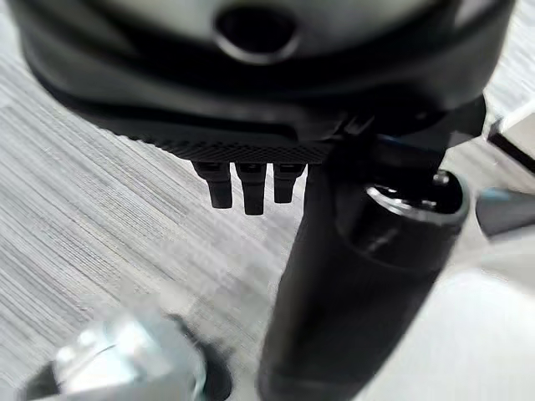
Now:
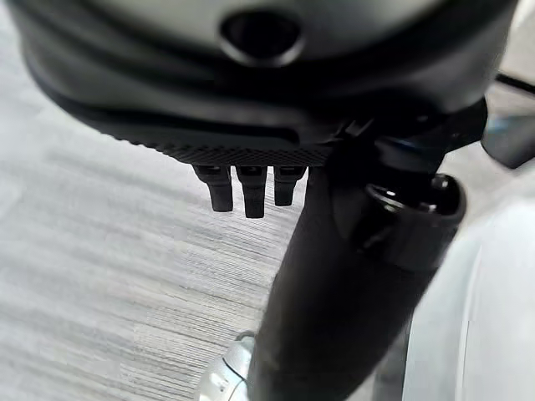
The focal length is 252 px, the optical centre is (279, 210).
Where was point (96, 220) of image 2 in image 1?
[58, 160]
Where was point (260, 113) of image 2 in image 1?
on the gripper
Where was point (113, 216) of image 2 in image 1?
[76, 161]
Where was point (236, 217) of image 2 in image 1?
[202, 201]
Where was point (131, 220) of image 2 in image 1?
[94, 170]
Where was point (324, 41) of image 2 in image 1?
on the gripper
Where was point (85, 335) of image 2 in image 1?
[6, 270]
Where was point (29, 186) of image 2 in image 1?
[6, 106]
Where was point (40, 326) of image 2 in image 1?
out of view
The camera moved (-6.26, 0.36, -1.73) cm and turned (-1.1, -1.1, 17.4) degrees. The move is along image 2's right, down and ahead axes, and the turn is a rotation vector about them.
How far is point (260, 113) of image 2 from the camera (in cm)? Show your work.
Match in image 1: it moves with the camera, so can't triangulate
Estimated depth: about 5.7 cm
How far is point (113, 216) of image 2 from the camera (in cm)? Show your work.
Match in image 1: (76, 161)
Lens distortion: small
With the camera's turn undone = (76, 161) rotated by (1.1, 1.1, -17.4) degrees = (78, 218)
Shift in x = 78 - 113 = -35 px
Pixels from centre = 78 - 279 = -201 px
Depth = (focal length * move right - pixels from centre * move ahead) / shift = (252 * (-6.26) - (-201) * (-1.73)) / (-35) = (-1577.52 - 347.73) / (-35) = -1925.25 / (-35) = 55.0 cm
